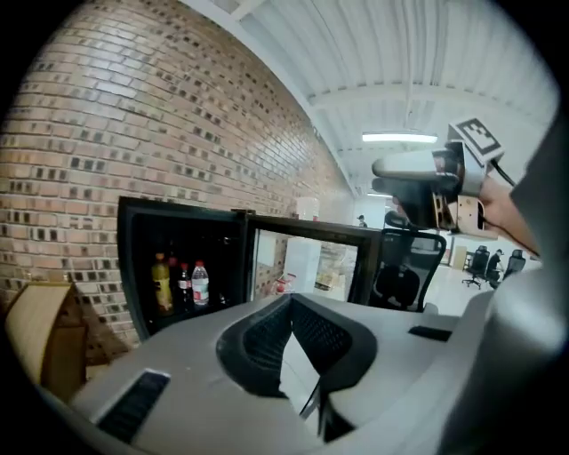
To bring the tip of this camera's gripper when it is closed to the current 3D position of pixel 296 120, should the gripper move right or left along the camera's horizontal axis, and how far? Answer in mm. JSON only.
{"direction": "right", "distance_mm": 93}

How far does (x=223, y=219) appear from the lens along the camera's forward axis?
0.394 metres

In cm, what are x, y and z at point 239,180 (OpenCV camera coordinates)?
(-33.6, -29.9, 88.6)

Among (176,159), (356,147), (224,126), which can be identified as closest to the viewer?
(176,159)

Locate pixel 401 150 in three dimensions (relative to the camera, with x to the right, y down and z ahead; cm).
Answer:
(255.9, -164.6, 225.9)

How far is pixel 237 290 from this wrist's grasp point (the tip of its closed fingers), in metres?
0.422

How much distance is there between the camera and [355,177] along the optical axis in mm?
4254

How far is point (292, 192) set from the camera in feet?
4.718

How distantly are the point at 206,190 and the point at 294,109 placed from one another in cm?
136.0

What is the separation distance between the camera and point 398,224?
2.622 ft

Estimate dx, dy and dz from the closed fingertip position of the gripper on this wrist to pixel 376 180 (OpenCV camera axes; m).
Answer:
(0.137, -0.123, 0.081)

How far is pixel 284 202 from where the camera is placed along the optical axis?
1.360 meters

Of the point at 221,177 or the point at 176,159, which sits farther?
the point at 221,177

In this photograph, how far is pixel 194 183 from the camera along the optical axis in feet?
2.090

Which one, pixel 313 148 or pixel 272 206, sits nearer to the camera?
pixel 272 206

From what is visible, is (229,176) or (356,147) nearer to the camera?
(229,176)

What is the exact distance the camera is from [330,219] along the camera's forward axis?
2.750 meters

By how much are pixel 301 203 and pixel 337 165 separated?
203.2 cm

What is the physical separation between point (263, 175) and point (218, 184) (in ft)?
1.357

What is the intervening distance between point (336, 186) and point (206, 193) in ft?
9.040

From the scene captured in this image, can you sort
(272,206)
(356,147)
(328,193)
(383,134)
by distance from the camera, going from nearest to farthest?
(272,206)
(383,134)
(328,193)
(356,147)

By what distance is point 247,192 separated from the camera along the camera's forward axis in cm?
95.8

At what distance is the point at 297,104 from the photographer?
4.243 feet

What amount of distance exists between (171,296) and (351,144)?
360.5 cm

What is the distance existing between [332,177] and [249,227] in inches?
100.72

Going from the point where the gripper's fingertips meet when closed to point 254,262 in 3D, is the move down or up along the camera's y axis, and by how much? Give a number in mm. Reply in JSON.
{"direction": "down", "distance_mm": 78}

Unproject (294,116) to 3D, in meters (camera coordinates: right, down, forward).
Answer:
(0.079, -1.212, 1.287)
